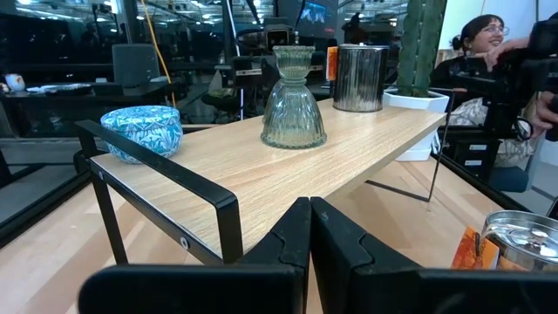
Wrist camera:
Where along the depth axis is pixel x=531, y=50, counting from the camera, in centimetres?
67.3
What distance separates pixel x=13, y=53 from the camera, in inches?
108.5
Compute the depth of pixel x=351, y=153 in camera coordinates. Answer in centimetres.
25.6
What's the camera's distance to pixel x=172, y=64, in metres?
3.339
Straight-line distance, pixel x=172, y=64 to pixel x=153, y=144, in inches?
138.6
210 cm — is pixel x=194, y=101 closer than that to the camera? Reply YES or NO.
NO
